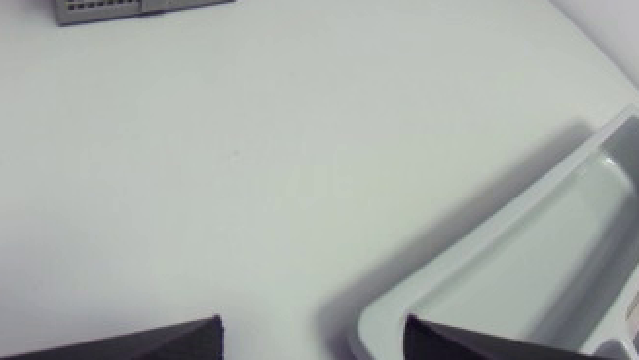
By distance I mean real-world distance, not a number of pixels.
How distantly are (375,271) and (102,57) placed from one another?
0.717ft

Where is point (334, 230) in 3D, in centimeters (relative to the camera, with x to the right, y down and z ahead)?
(0.8, 2.7, 23.3)

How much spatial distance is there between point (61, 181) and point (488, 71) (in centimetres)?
35.7

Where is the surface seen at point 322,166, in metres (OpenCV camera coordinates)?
(0.002, -0.008, 0.256)

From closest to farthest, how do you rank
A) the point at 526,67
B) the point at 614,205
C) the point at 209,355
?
the point at 209,355 < the point at 614,205 < the point at 526,67

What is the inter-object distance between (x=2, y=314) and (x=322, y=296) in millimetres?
154

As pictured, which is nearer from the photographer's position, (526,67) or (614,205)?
(614,205)

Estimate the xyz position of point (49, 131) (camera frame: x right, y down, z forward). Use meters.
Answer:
(-0.153, -0.030, 0.218)

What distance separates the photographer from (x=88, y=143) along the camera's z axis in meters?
0.221

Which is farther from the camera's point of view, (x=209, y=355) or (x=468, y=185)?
(x=468, y=185)

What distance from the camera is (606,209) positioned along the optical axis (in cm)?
32.2

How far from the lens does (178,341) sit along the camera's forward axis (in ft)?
0.280

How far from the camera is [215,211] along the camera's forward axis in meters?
0.220

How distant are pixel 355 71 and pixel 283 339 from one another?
0.206 metres

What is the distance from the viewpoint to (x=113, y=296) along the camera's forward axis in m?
0.179

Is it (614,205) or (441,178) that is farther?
(614,205)

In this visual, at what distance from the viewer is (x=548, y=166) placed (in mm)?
328

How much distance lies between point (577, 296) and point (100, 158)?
0.993 ft

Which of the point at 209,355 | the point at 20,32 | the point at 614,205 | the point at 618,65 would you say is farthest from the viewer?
the point at 618,65

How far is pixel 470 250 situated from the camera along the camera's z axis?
19.9cm

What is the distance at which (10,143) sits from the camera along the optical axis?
206 millimetres

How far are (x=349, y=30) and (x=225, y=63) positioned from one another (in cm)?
11.9

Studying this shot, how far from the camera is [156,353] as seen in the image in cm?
7.5
